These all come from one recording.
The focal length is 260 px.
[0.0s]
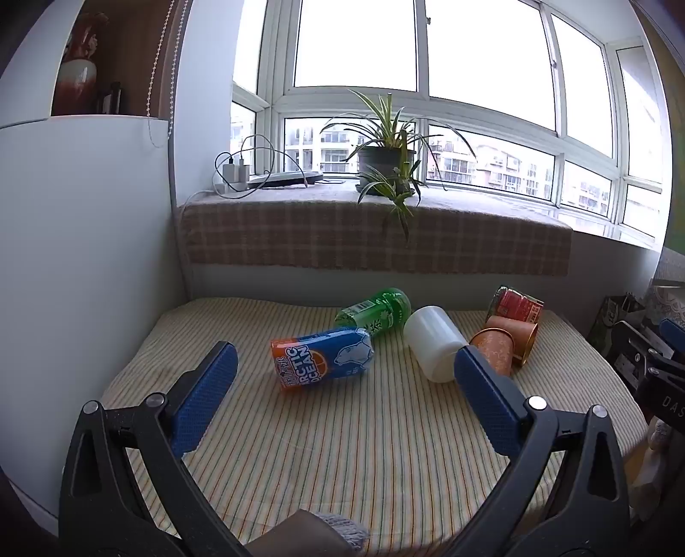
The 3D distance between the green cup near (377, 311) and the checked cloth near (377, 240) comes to 16.1 cm.
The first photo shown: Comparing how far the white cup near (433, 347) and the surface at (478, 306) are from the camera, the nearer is the white cup near (433, 347).
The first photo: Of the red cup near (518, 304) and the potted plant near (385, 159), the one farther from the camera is the potted plant.
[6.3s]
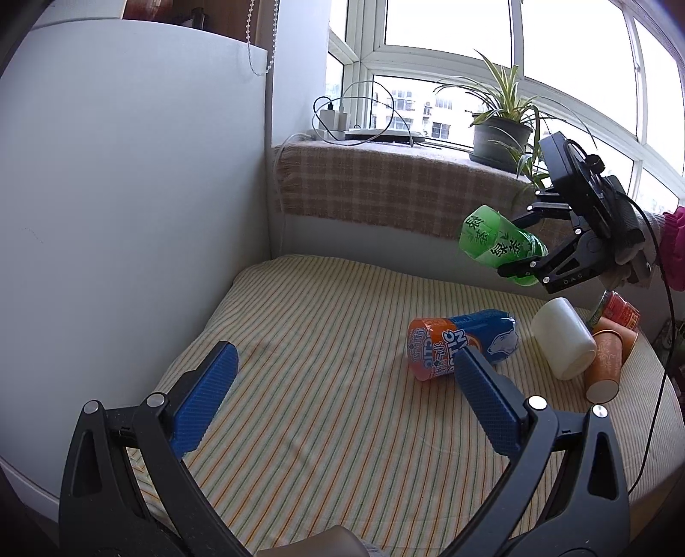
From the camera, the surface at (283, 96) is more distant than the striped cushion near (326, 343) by 13.1 cm.
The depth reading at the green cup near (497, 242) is 24.2 cm.
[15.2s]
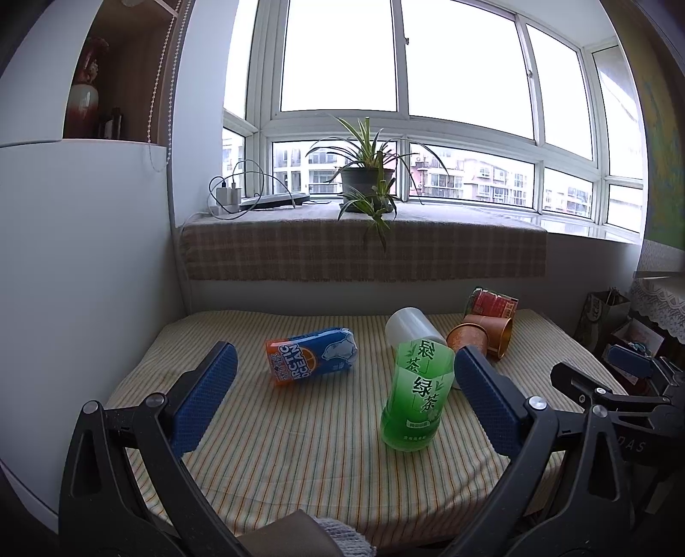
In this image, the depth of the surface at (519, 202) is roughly 131.3 cm.
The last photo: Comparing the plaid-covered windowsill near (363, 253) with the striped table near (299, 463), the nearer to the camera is the striped table.
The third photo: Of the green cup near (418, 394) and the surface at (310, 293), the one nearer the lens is the green cup near (418, 394).
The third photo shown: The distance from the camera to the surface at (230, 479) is 19.1 cm.
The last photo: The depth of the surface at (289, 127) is 113.6 cm.
